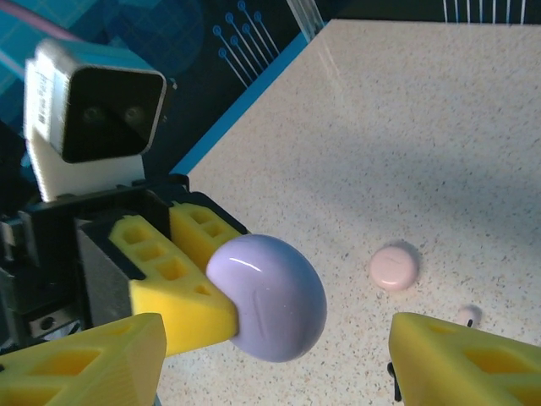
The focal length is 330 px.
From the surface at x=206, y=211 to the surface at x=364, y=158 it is 35.1 centimetres.
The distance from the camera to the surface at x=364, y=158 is 46.7 centimetres.
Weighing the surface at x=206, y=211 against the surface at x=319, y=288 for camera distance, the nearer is the surface at x=319, y=288.
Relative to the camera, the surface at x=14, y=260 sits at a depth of 13.4 centimetres.
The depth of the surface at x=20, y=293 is 13.0 centimetres.
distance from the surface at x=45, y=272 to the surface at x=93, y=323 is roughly 2.9 centimetres
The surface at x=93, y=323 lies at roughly 13.9 centimetres from the camera.
